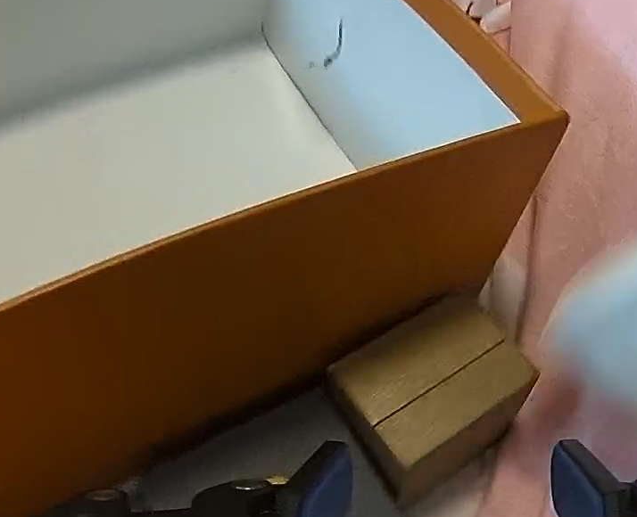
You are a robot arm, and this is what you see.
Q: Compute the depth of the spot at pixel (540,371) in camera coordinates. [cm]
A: approximately 22.1 cm
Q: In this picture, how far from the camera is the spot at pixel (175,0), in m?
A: approximately 0.327 m
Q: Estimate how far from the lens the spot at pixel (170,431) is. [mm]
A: approximately 210 mm
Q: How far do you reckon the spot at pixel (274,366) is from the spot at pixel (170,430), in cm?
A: approximately 4.0 cm
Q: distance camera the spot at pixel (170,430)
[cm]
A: approximately 20.9 cm
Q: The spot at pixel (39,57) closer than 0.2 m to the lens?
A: no
